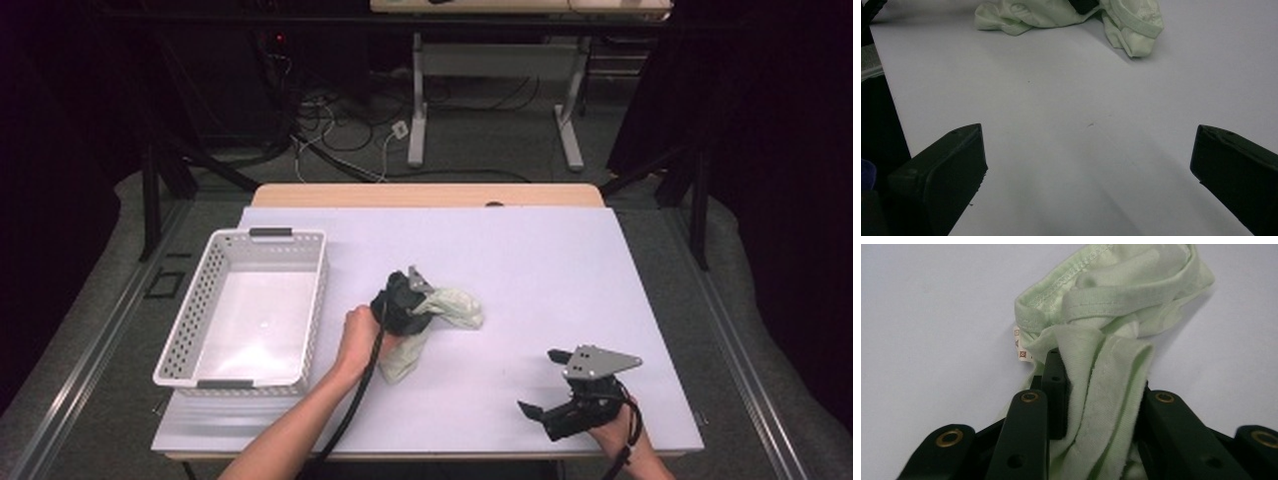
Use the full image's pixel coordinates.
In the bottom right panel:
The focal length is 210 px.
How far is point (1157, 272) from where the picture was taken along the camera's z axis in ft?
0.319

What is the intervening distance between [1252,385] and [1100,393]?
0.093 m

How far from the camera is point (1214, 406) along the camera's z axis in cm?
11.0

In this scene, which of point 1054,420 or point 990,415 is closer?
point 1054,420

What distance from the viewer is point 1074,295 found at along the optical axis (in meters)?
0.089

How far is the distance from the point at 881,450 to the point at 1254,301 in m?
0.231

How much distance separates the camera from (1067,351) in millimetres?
86

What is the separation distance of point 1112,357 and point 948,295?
131 mm

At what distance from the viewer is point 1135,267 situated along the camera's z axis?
9.6cm

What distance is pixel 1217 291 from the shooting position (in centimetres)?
13.3

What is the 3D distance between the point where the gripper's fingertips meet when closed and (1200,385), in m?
0.061

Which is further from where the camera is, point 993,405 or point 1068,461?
point 993,405

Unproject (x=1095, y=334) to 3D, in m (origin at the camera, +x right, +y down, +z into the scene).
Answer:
(0.010, -0.011, 0.084)

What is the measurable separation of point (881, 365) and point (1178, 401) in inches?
6.70

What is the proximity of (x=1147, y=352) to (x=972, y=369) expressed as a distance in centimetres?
10.1

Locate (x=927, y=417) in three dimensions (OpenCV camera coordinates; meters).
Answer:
(-0.081, 0.031, 0.120)

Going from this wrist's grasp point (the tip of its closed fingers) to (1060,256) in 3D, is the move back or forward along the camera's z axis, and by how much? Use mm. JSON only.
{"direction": "forward", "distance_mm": 39}

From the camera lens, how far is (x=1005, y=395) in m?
0.121

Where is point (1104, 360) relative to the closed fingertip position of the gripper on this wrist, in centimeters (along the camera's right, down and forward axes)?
(0.3, -0.8, -3.5)

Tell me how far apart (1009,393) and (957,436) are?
61mm

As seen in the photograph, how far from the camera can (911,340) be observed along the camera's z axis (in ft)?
0.456

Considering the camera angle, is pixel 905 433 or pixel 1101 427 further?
pixel 905 433

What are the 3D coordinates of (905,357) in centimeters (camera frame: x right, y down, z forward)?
(-10.5, -0.3, 13.5)

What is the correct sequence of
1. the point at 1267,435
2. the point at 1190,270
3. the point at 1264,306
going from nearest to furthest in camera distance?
the point at 1267,435
the point at 1190,270
the point at 1264,306

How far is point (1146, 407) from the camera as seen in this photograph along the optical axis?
0.074 m

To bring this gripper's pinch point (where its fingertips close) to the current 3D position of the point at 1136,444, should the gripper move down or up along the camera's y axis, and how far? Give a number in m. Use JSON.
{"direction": "down", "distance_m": 0.023}

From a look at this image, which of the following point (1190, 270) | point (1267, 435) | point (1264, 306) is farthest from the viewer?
point (1264, 306)
